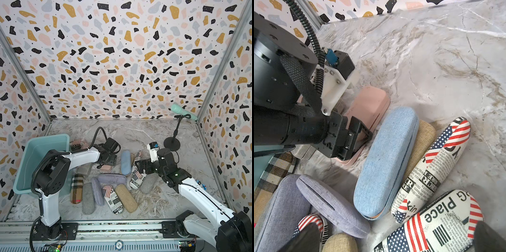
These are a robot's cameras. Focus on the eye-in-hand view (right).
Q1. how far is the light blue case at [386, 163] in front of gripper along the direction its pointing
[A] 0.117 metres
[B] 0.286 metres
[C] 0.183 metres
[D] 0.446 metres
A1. A

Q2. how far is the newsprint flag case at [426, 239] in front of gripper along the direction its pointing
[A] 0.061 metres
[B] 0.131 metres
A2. A

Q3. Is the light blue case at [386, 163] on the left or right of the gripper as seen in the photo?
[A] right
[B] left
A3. B

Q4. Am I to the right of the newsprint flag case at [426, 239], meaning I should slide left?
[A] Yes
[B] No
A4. B

